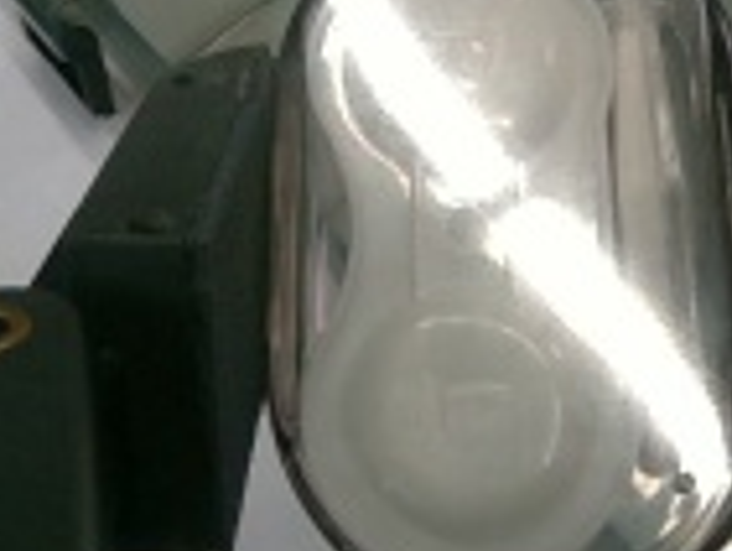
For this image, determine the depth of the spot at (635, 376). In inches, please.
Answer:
Roughly 3.4 inches from the viewpoint.
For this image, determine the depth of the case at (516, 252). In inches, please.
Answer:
Roughly 3.5 inches from the viewpoint.
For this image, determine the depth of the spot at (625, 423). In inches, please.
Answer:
Roughly 3.4 inches from the viewpoint.
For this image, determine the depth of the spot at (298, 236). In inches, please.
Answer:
Roughly 3.6 inches from the viewpoint.
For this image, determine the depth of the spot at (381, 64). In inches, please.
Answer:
Roughly 3.6 inches from the viewpoint.
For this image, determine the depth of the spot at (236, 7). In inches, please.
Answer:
Roughly 9.0 inches from the viewpoint.
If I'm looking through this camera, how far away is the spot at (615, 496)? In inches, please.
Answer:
Depth: 3.4 inches.
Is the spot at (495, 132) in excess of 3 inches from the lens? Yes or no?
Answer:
yes
